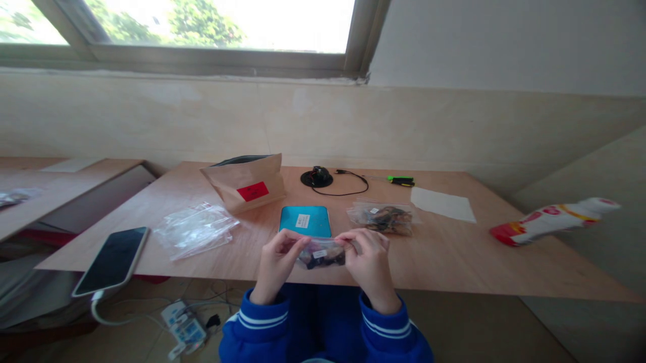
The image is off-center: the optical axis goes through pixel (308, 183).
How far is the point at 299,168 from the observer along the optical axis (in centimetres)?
66.2

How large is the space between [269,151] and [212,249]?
455mm

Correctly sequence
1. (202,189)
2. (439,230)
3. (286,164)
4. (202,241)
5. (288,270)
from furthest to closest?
(286,164) > (202,189) > (439,230) > (202,241) > (288,270)

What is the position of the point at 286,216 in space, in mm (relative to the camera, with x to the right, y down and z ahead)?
(-61, 121, 439)

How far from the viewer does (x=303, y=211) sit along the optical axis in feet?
1.485

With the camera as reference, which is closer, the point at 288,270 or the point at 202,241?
the point at 288,270

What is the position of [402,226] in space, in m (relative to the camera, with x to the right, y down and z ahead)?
(0.244, 0.151, 0.419)

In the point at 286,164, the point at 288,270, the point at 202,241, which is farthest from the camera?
the point at 286,164

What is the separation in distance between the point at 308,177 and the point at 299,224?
26.1 cm

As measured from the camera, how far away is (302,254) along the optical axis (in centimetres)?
30.0

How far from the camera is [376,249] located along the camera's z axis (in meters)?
0.235

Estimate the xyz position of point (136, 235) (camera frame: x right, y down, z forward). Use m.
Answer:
(-0.414, 0.171, 0.389)

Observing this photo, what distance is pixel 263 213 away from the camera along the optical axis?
1.575 ft

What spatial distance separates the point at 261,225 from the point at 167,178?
455mm

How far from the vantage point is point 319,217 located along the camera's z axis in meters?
0.437

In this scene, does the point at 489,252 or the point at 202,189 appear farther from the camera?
the point at 202,189

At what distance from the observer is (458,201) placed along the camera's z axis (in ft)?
1.772

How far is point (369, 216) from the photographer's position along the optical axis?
0.413m

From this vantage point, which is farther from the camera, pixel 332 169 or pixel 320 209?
pixel 332 169

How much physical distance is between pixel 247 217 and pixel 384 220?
1.232ft

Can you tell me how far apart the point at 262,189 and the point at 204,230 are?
0.199 meters

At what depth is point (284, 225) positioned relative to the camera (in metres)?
0.414

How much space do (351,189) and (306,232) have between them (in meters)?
0.274
